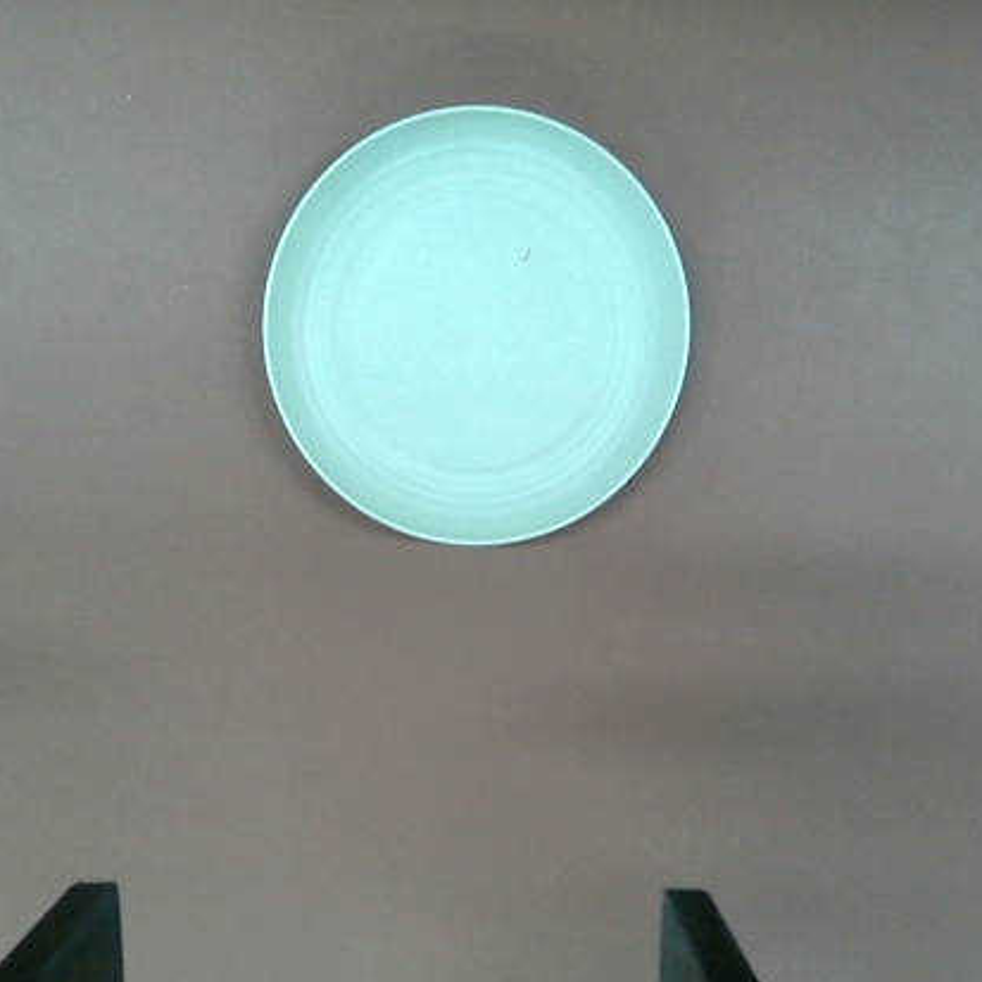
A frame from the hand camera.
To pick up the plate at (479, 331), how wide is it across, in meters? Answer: approx. 0.23 m
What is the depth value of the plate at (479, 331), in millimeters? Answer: approx. 506 mm
